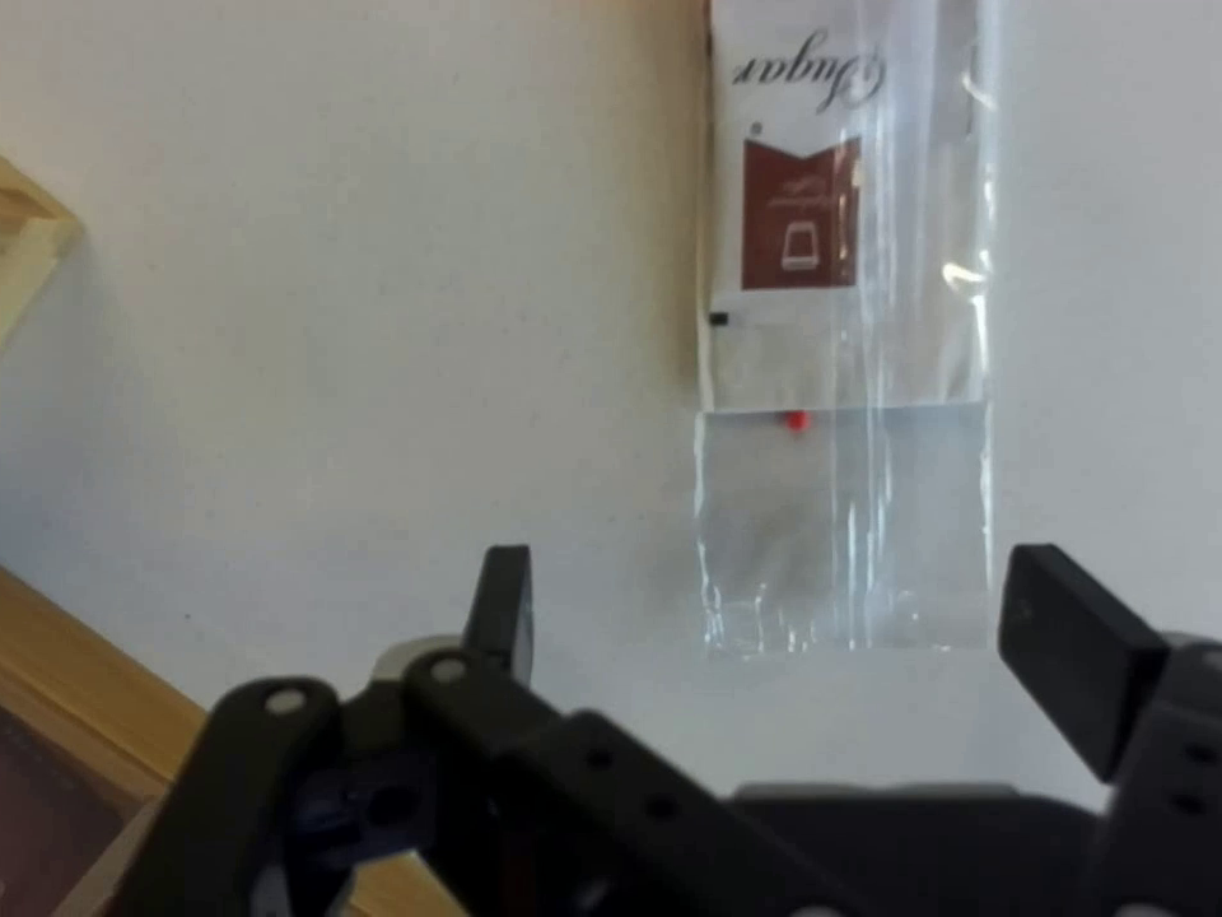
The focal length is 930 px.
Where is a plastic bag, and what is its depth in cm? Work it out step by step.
Location: (849, 208)
Opposite edges: (699, 327), (983, 327)
Span in the image = 983 − 699 = 284 px
True span ≈ 5.5 cm
Distance = focal length × true span ÷ span in the image = 930 × 5.5 ÷ 284 = 18.0 cm
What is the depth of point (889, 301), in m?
0.176
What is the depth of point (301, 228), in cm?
17.7
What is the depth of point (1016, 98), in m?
0.170
